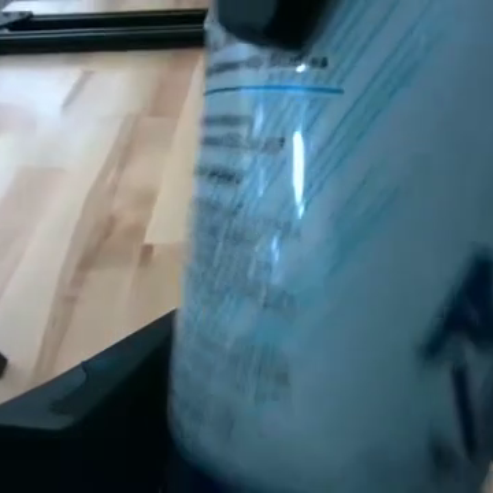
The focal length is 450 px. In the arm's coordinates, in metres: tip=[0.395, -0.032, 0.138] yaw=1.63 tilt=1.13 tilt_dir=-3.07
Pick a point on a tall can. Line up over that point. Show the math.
Tall can: at (386, 138)
Where the gripper would land: (324, 327)
Gap right in the picture ≈ 0.005 m
Gap up in the picture ≈ -0.013 m, ignoring height (the point only appears above the landing spot because of the viewpoint)
Picture right, in the arm's axes = (cos(yaw), sin(yaw)) = (cos(1.63), sin(1.63)) = (-0.059, 0.998)
Picture up, in the arm's axes = (-sin(yaw), cos(yaw)) = (-0.998, -0.059)
Move = gap right × picture right + gap up × picture up = 0.005 × (-0.059, 0.998) + (-0.013) × (-0.998, -0.059) = (0.013, 0.006) m
Goal = tip + move = (0.395, -0.032) + (0.013, 0.006) = (0.408, -0.026) m
Distance to move = √(0.013² + 0.006²) = 0.014 m
Already lined up (within 0.02 m)? 0.014 < 0.02, so yes
